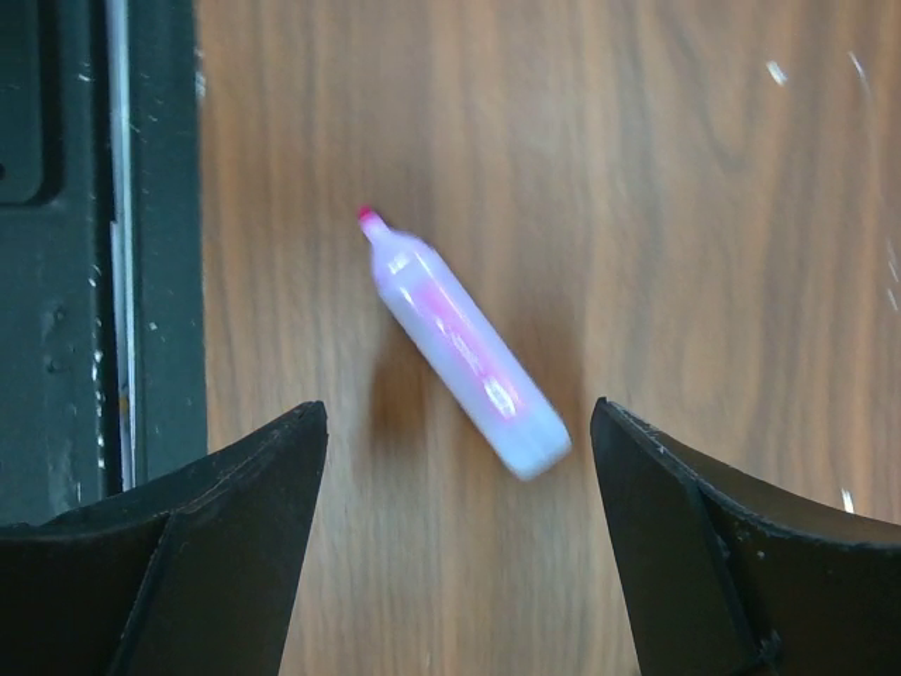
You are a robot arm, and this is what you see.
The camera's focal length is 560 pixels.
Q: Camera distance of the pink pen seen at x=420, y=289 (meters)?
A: The pink pen seen at x=420, y=289 sits about 0.177 meters away.
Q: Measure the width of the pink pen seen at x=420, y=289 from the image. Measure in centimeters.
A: It measures about 2.4 centimeters.
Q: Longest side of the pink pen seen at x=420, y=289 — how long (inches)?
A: It's about 4.1 inches long.
